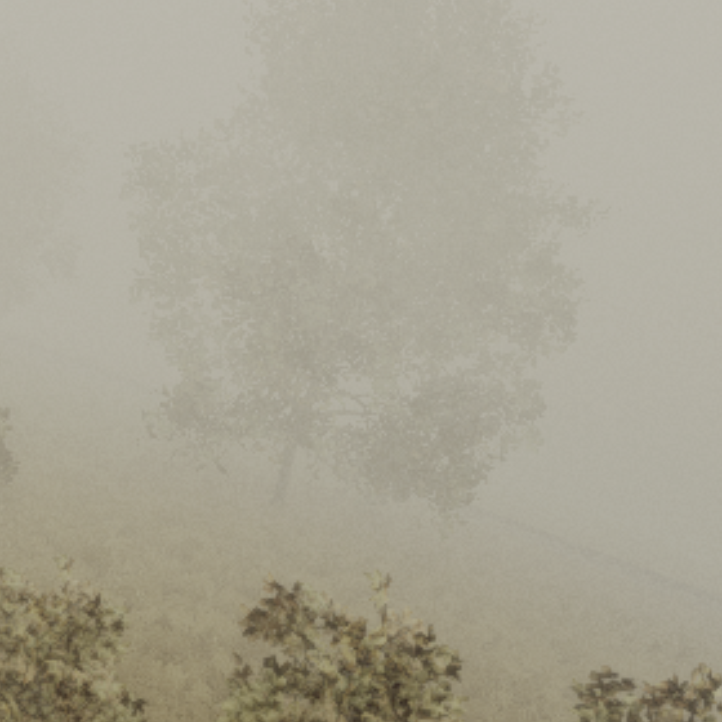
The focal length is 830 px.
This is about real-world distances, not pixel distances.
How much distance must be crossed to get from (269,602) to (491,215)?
803 inches

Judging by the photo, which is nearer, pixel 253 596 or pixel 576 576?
pixel 253 596

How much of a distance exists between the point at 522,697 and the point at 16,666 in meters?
10.5

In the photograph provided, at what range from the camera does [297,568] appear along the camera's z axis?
19.5 meters

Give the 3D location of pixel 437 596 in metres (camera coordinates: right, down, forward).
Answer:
(1.94, 6.25, 21.65)

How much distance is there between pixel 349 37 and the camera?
80.4 ft

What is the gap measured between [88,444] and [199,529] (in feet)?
24.0

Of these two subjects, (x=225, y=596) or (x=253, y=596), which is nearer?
(x=225, y=596)

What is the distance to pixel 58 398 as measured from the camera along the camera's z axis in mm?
34182

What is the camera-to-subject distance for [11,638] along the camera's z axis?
720cm

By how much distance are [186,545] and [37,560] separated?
13.0ft

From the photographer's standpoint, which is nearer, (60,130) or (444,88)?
(444,88)

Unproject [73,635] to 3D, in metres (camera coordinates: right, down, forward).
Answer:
(-2.82, 2.69, 7.73)

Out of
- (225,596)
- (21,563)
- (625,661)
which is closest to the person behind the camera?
(21,563)

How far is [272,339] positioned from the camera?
69.6 feet

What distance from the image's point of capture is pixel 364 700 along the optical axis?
22.2 feet

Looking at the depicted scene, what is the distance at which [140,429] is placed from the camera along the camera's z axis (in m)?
31.8

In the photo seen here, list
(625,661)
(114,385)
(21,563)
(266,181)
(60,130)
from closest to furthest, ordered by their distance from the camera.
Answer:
(21,563) < (625,661) < (266,181) < (60,130) < (114,385)

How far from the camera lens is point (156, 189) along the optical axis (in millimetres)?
24875

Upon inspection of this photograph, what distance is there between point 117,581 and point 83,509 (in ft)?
13.7

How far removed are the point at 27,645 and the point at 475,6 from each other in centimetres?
2067

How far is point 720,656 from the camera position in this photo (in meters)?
25.8

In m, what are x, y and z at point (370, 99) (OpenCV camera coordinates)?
(0.16, -6.82, 22.14)
